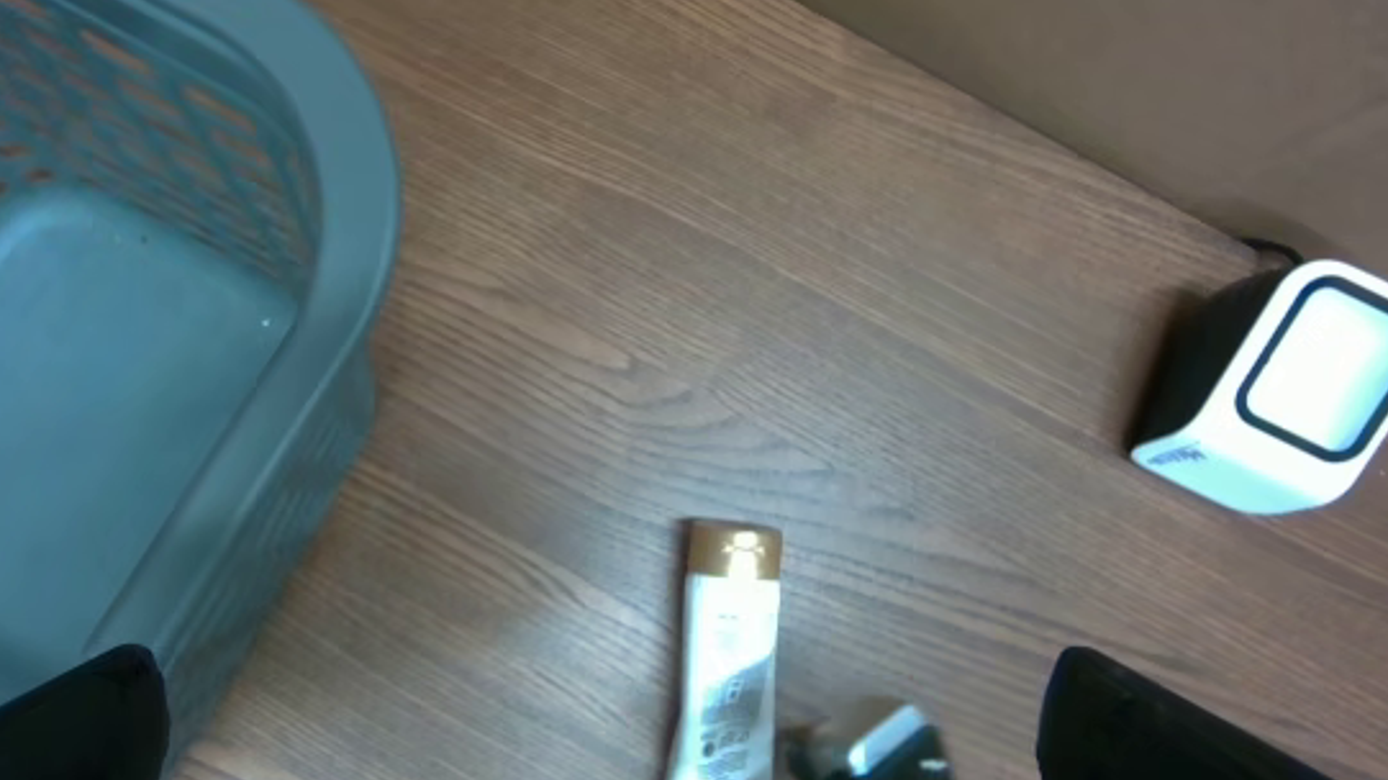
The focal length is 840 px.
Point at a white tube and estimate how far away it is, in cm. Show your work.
Location: (719, 773)
Edges: (684, 688), (774, 697)
Size in the image = √((774 - 684)² + (697 - 688)²) = 90 px
Real size ≈ 4.6 cm
Depth = focal length · real size / size in the image = 840 · 4.6 / 90 = 42.9 cm
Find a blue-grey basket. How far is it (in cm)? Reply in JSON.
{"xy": [34, 511], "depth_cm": 43.0}
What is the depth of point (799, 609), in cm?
46.2
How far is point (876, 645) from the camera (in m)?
0.46
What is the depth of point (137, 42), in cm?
23.0
